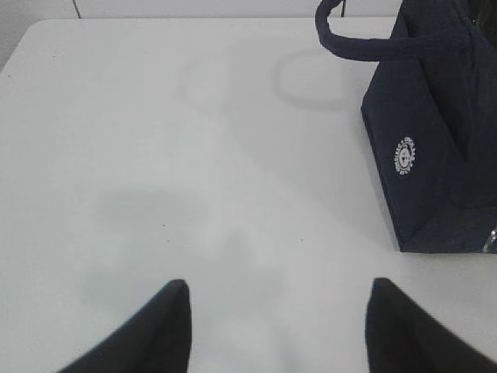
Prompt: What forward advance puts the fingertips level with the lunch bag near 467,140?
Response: That'd be 207 millimetres.

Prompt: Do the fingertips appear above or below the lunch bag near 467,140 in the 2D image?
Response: In the 2D image, the fingertips are below the lunch bag near 467,140.

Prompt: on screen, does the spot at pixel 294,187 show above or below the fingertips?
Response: The spot at pixel 294,187 appears above the fingertips in the frame.

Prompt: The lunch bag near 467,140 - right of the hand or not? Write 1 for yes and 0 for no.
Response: 1

